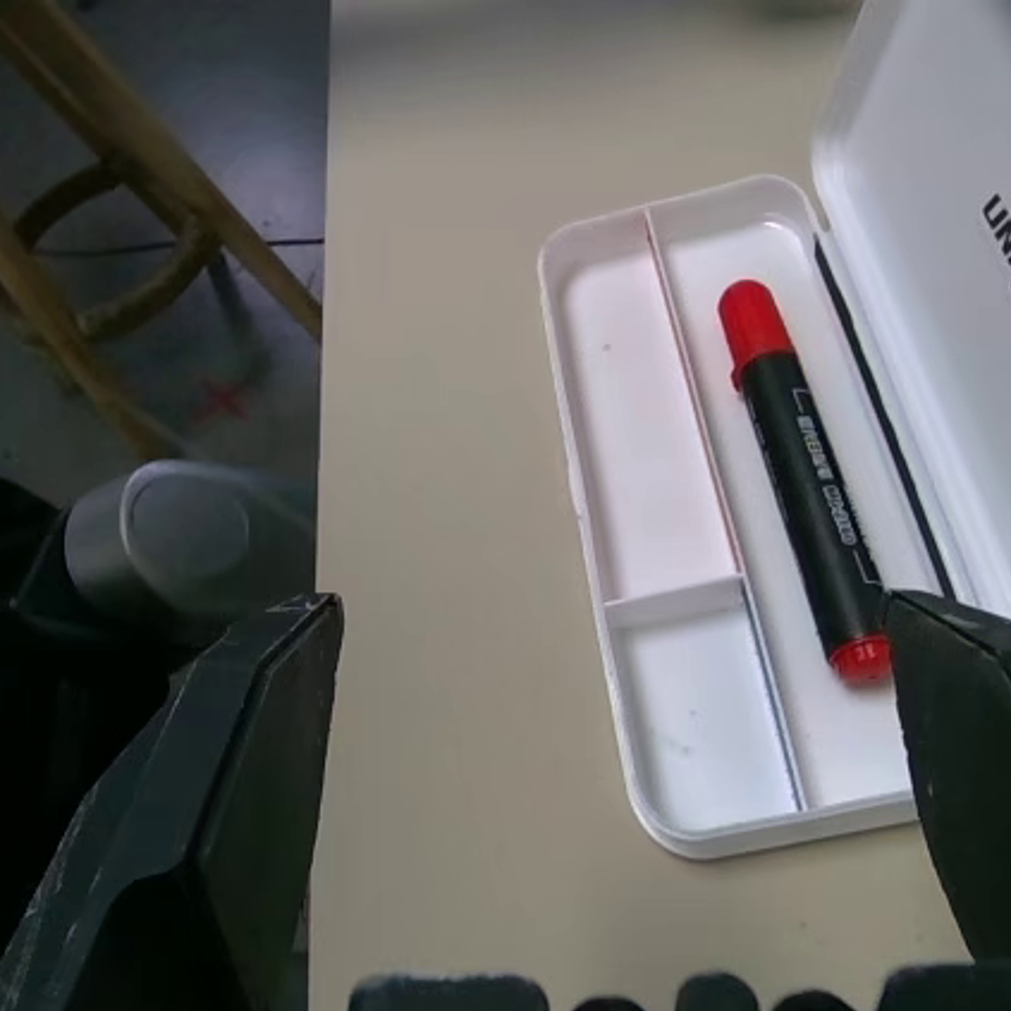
What's the range from the camera to the marker at <837, 572>, in cm? Number only. 22.7
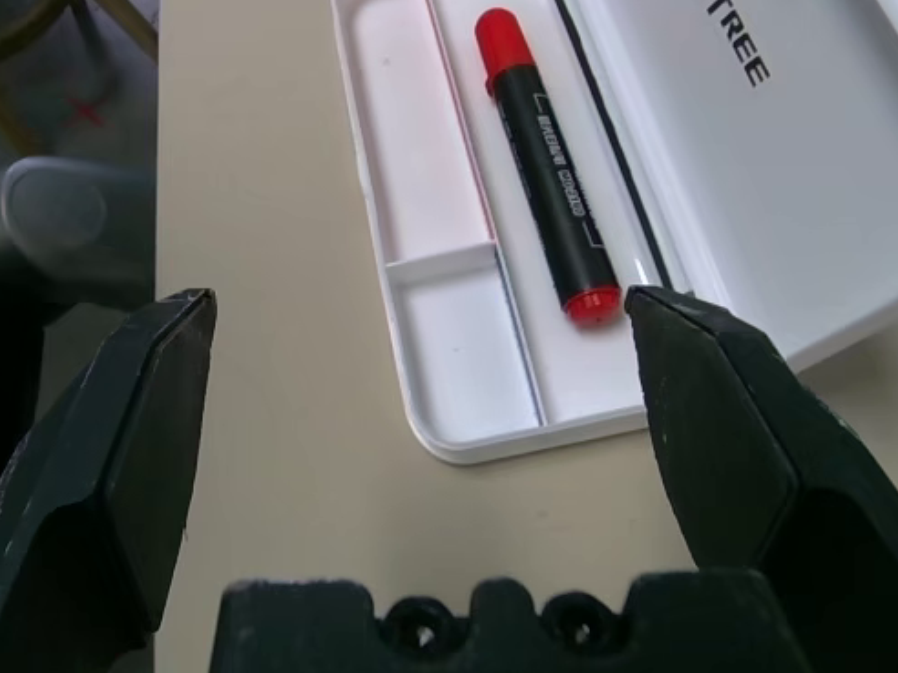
What's the range from the camera to the case at <752, 81>, in cm? Number only. 18.7
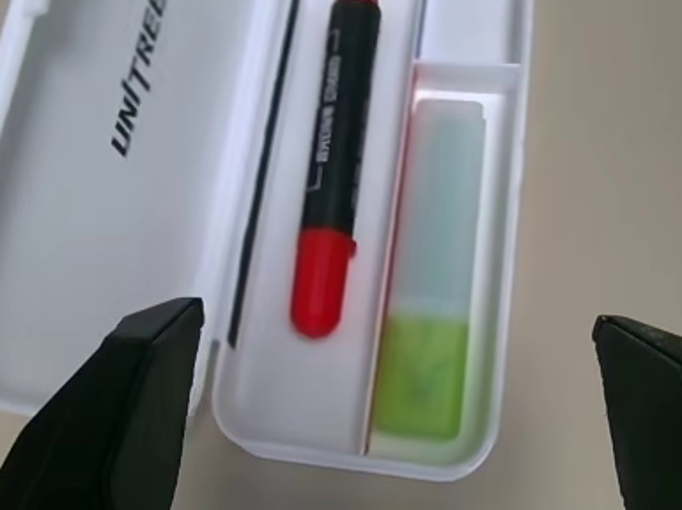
What's the range from the camera to the lime-green highlighter at <418, 386>, in cm? Number only. 20.8
